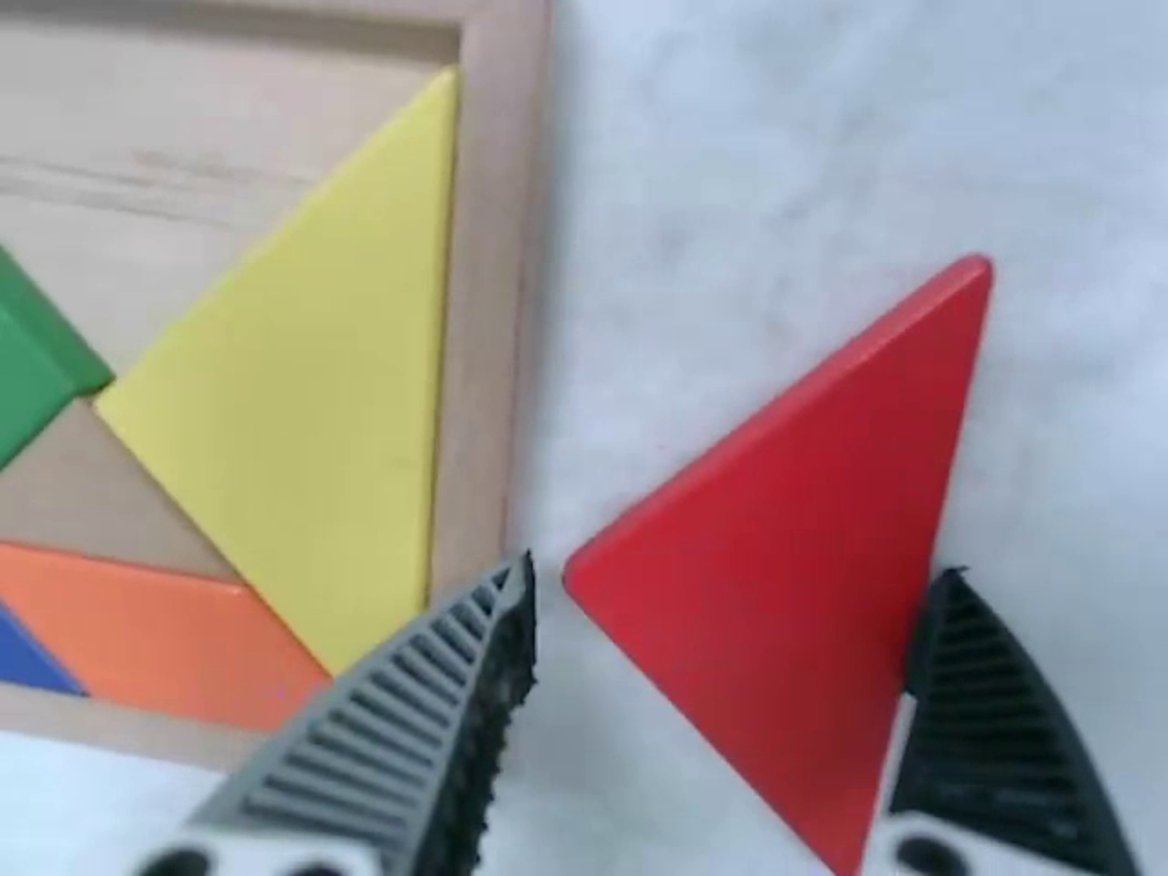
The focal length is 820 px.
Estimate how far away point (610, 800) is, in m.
0.140
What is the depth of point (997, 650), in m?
0.100
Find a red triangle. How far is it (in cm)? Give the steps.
Position in the image: (760, 584)
Endpoints: (640, 502), (928, 569)
Apparent size = √((928 − 640)² + (569 − 502)²) = 296 px
Physical size ≈ 4.2 cm
Distance from the camera = focal length × physical size / apparent size = 820 × 4.2 / 296 = 11.6 cm
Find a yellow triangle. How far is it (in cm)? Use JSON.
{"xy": [281, 409], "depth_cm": 12.1}
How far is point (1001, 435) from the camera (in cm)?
11.4
